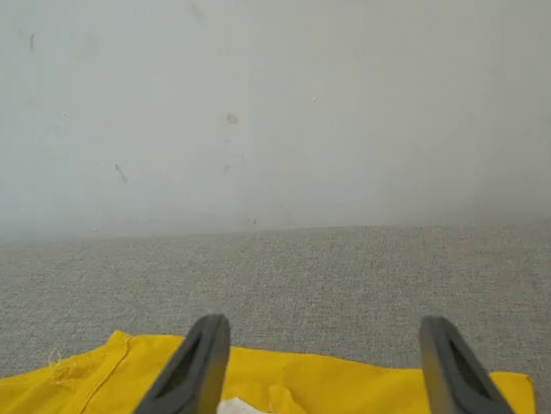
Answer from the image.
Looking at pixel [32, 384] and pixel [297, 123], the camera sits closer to pixel [32, 384].
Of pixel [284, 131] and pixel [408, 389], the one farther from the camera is pixel [284, 131].
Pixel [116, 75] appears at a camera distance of 44 centimetres.
